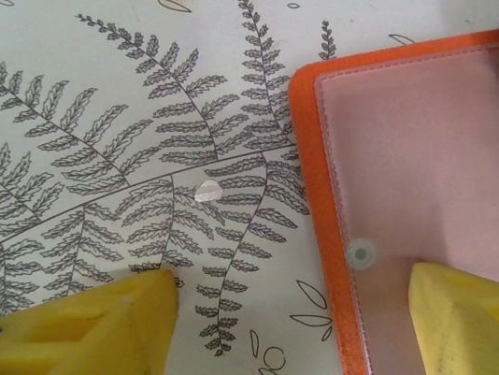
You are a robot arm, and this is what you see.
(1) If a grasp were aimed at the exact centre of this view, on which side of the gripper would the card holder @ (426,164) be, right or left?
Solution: right
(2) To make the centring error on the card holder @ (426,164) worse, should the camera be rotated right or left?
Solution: left
